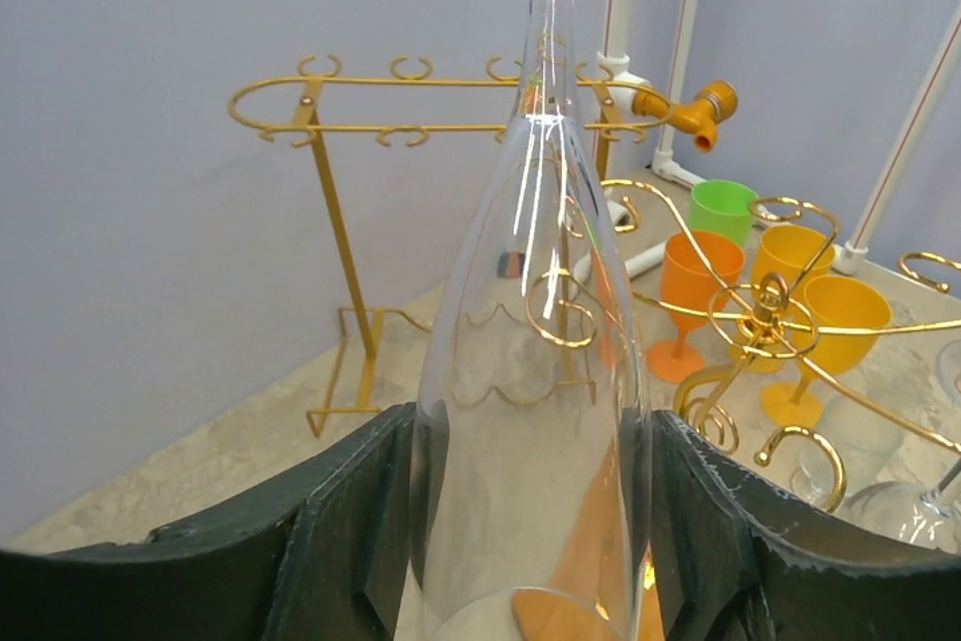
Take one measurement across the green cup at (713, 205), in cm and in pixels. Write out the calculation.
Physical size ≈ 7.7 cm
Opposite edges: (692, 198), (751, 218)
Size in pixels = √((751 - 692)² + (218 - 198)²) = 62 px
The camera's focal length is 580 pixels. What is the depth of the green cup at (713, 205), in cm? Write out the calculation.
Depth = focal length · physical size / size in pixels = 580 · 7.7 / 62 = 72.0 cm
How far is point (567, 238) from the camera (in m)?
0.108
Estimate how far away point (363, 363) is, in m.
0.615
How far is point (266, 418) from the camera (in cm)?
60.9
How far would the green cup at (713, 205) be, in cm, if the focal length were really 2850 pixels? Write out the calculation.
Depth = focal length · physical size / size in pixels = 2850 · 7.7 / 62 = 354.0 cm
